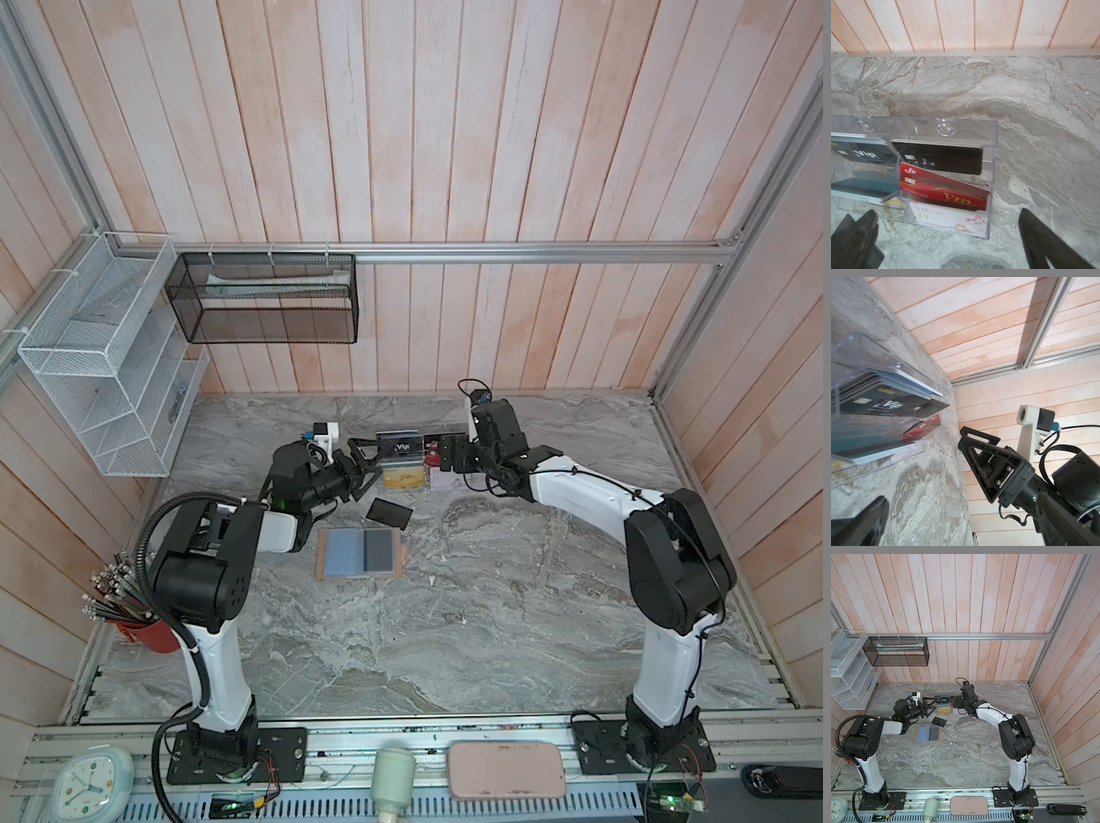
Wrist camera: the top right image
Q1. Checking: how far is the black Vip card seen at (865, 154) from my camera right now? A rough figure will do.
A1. 6 in.

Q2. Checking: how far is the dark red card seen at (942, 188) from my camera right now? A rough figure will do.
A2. 6 in.

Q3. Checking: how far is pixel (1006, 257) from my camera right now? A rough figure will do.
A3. 7 in.

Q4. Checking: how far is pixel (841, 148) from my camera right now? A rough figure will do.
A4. 6 in.

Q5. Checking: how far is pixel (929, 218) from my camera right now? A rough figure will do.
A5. 7 in.

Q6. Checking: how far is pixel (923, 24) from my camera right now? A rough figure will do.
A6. 12 in.

